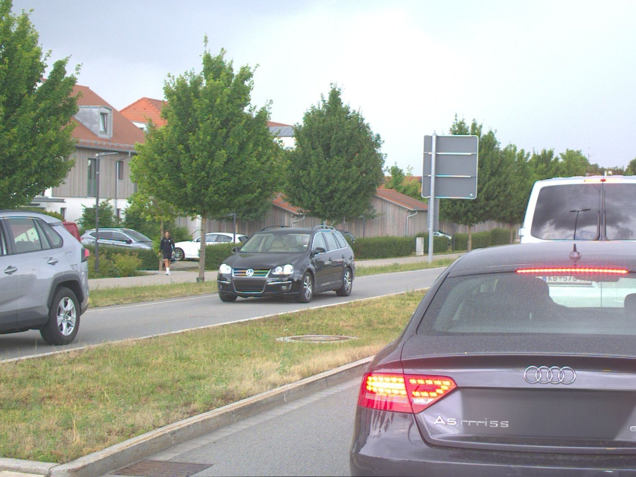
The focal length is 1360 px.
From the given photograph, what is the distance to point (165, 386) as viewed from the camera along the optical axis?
11.8m

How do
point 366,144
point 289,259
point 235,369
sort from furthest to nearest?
1. point 366,144
2. point 289,259
3. point 235,369

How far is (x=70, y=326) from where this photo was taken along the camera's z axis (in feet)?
54.1

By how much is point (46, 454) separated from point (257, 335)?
9169 mm

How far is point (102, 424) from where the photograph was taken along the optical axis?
31.5 feet

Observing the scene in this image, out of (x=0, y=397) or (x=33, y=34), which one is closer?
(x=0, y=397)

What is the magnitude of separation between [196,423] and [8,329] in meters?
6.04

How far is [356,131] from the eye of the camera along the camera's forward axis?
50.9 m

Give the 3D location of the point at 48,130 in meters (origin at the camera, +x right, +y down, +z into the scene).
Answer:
(-5.65, -2.24, 28.46)

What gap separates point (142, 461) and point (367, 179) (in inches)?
1674

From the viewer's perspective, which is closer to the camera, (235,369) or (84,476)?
(84,476)

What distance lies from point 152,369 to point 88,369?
61 centimetres

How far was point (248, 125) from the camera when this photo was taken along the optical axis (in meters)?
39.4

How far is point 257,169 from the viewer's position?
3972 centimetres

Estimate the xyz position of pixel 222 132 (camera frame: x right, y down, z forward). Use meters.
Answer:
(-2.76, -3.04, 39.14)

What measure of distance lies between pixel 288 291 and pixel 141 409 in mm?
15960

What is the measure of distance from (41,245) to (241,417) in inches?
288

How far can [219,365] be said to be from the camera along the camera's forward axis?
13443mm

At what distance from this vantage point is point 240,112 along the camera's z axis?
39430 millimetres

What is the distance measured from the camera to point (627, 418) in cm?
494

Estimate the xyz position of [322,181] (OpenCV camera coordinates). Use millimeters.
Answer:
(156, -2083, 50517)

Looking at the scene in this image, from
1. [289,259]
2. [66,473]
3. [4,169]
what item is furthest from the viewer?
[4,169]

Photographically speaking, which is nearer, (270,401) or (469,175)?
(270,401)
